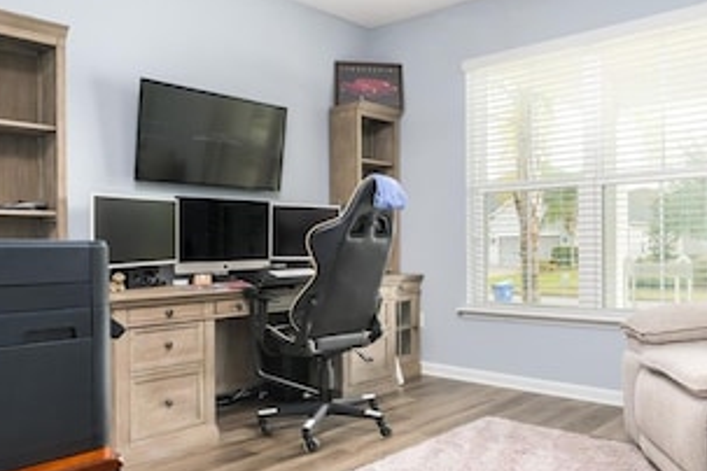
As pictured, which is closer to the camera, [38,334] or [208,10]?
[38,334]

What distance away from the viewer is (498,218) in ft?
13.5

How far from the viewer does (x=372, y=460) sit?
265 centimetres

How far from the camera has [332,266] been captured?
2.87 meters

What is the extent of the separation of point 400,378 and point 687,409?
2.19m

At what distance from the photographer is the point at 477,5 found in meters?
4.16

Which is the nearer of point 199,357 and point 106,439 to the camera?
point 106,439

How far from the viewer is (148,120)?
3.61 m

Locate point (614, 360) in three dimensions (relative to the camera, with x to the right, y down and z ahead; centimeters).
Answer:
(157, 74, 338)

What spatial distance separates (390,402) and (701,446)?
6.74 ft

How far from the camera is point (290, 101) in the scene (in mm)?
4365

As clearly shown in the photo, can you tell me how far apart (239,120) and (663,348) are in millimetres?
2813

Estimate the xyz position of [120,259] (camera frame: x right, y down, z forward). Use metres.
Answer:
(-1.11, 0.13, 3.22)

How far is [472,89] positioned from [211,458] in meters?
2.86

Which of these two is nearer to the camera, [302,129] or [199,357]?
[199,357]

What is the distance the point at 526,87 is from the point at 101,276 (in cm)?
358

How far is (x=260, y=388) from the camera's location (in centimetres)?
399

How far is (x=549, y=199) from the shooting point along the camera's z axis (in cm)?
381

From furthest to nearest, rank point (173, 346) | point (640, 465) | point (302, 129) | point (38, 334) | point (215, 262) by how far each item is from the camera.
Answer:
point (302, 129)
point (215, 262)
point (173, 346)
point (640, 465)
point (38, 334)

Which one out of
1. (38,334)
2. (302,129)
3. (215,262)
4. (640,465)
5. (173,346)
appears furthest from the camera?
(302,129)

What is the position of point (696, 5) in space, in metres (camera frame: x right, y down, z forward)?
(1.88, -1.25, 3.05)

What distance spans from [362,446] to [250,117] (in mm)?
2189

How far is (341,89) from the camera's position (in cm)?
456
